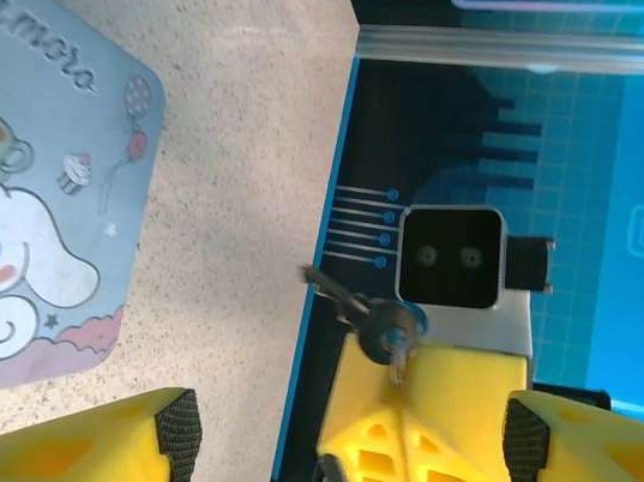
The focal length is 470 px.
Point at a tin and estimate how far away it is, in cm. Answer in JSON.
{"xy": [42, 122], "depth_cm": 15.1}
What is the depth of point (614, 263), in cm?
66.4
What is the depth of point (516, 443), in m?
0.087
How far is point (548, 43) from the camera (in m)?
0.710
